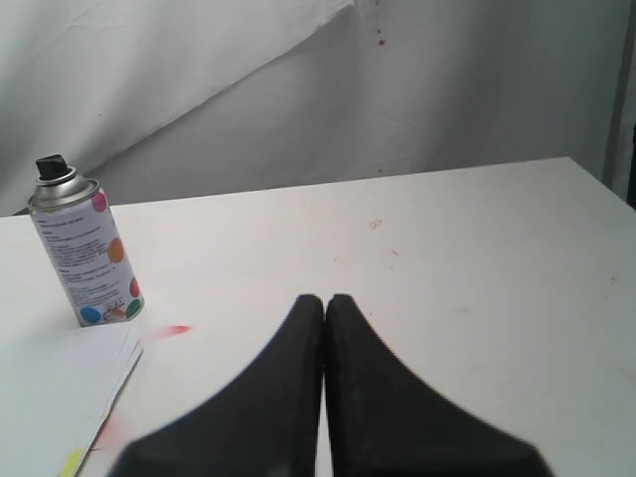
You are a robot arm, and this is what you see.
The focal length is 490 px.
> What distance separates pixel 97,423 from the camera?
About 35.7 cm
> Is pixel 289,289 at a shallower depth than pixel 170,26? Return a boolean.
True
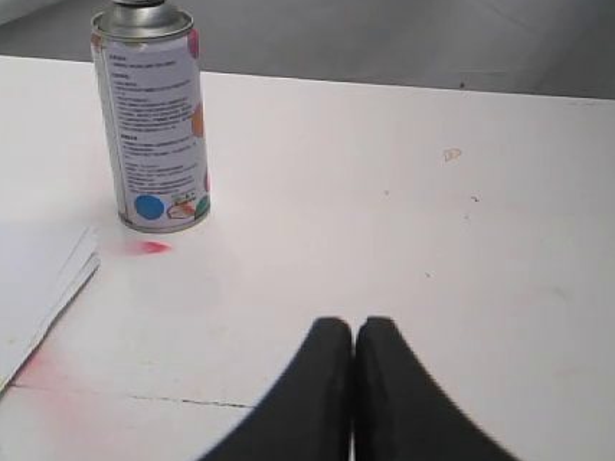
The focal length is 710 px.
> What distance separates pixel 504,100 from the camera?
About 66.1 cm
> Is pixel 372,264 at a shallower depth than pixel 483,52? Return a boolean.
True
